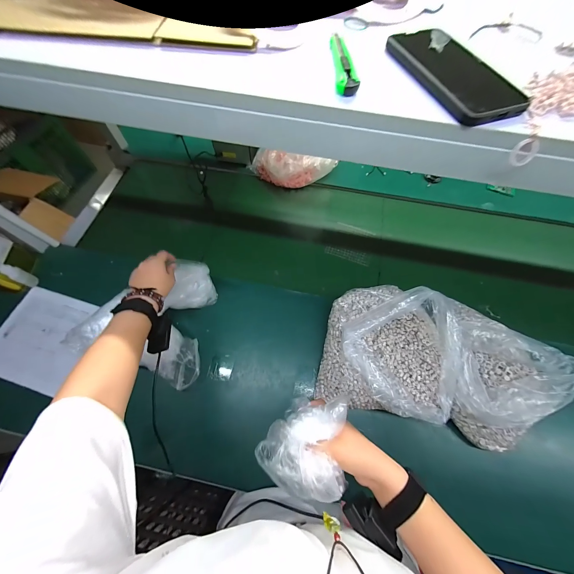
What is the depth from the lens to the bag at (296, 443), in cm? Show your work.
Opposite edges: (303, 398), (303, 500)
Actual size parallel to the image plane ≈ 13.1 cm
Apparent size = 500 − 398 = 102 px
Focal length ≈ 240 px
Distance from the camera = focal length × actual size / apparent size = 240 × 13.1 / 102 = 30.8 cm
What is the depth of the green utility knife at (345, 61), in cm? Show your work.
Opposite edges: (337, 33), (346, 97)
Actual size parallel to the image plane ≈ 7.1 cm
Apparent size = √((346 − 337)² + (97 − 33)²) = 65 px
Distance from the camera = focal length × actual size / apparent size = 240 × 7.1 / 65 = 26.2 cm
